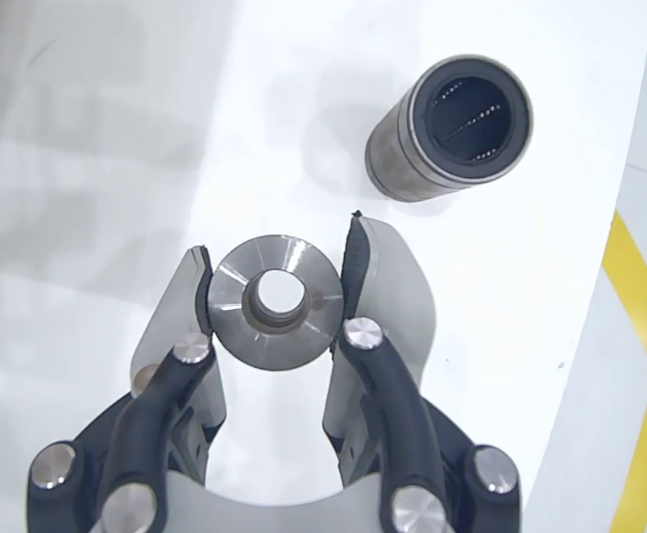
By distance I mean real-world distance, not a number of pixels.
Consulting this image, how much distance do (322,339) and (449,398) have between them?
0.159 m

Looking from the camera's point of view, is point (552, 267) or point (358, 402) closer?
point (358, 402)

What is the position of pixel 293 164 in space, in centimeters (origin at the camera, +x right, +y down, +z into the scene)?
(-1.9, -5.7, 21.5)

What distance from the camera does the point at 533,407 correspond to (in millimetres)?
240

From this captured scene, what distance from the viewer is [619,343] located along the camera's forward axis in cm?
90.2

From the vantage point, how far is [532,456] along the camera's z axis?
0.242 meters

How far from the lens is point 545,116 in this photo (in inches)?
9.09

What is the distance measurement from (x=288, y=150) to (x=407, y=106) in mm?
83

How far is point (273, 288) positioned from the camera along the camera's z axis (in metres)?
0.217

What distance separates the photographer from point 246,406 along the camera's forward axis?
8.65 inches

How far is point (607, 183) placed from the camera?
0.238 metres

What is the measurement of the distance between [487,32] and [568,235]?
0.425ft

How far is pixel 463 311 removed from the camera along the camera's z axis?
0.232 metres

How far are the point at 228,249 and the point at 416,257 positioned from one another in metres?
0.108

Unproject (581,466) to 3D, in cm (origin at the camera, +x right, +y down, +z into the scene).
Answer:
(58.4, 45.8, 90.3)

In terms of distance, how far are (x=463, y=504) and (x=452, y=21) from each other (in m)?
0.243

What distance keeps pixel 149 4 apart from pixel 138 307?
6.80 inches

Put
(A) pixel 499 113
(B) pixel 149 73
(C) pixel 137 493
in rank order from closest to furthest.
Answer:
(C) pixel 137 493, (A) pixel 499 113, (B) pixel 149 73

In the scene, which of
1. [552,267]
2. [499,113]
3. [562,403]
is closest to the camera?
[499,113]

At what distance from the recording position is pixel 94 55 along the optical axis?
0.198m

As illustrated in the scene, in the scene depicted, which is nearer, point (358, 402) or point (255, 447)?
point (358, 402)

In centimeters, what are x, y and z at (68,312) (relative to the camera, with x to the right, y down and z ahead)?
(-14.5, 2.7, 20.4)

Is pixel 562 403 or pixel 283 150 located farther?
pixel 562 403
